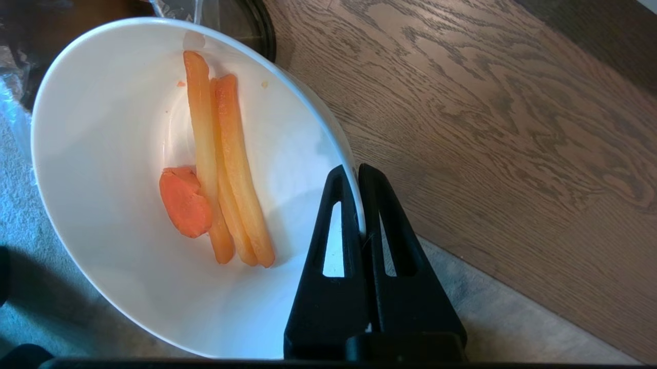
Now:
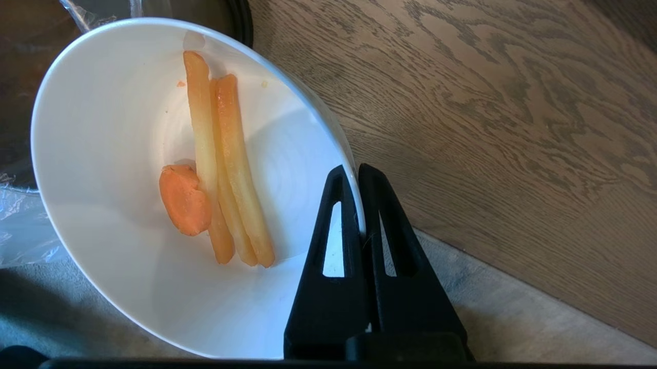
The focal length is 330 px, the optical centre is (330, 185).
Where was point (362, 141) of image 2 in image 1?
[365, 147]
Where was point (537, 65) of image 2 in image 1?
[518, 82]
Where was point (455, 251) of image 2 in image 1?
[453, 258]
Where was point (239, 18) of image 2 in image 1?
[265, 39]
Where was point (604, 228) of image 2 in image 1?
[595, 239]
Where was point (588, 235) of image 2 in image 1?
[581, 245]
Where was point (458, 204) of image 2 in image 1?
[454, 210]
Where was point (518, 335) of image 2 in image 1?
[520, 353]
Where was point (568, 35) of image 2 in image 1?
[543, 57]
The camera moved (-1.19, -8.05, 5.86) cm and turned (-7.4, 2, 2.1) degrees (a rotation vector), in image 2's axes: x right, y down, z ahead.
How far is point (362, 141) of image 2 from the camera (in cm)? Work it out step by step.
Match in image 1: (365, 147)
Lens distortion: small
Corrected for the turn = (365, 147) rotated by (7.4, -2, -2.1) degrees = (352, 102)
Shift in y = 102 - 141 = -39 px
Pixels from centre = 102 - 185 = -83 px
Depth = (focal length * move down - pixels from centre * move ahead) / shift = (330 * (-8.05) - (-83) * 5.86) / (-39) = (-2656.5 - (-486.38)) / (-39) = -2170.12 / (-39) = 55.6 cm
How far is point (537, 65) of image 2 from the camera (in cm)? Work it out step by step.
Match in image 1: (518, 82)
Lens distortion: small
Corrected for the turn = (518, 82) rotated by (7.4, -2, -2.1) degrees = (507, 29)
Shift in y = 29 - 65 = -36 px
Pixels from centre = 29 - 185 = -156 px
Depth = (focal length * move down - pixels from centre * move ahead) / shift = (330 * (-8.05) - (-156) * 5.86) / (-36) = (-2656.5 - (-914.16)) / (-36) = -1742.34 / (-36) = 48.4 cm
